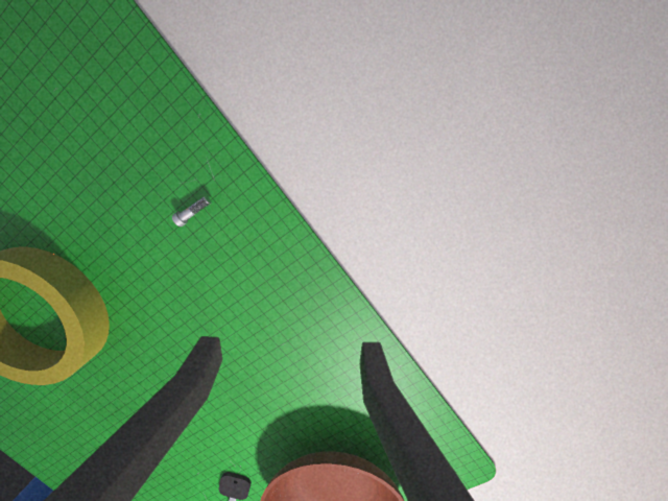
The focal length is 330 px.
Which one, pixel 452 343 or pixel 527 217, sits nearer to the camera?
pixel 527 217

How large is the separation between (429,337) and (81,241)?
256mm

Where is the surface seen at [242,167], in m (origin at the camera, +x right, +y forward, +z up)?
(-0.057, 0.204, 0.052)

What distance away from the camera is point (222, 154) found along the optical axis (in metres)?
0.202

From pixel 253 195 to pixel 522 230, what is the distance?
0.563 ft

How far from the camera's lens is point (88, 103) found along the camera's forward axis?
198 mm

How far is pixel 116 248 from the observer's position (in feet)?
0.754

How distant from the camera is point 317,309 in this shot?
0.766ft

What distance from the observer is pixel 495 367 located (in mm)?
242

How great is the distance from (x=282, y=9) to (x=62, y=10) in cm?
12.4

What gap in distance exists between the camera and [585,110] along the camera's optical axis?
0.596 ft

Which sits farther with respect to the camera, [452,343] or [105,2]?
[452,343]

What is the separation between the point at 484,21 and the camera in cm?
17.2

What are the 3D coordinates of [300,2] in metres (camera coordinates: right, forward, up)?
(-0.018, 0.175, 0.132)

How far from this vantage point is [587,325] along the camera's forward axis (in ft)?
0.737

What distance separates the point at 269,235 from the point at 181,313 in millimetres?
95

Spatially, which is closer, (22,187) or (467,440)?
(22,187)
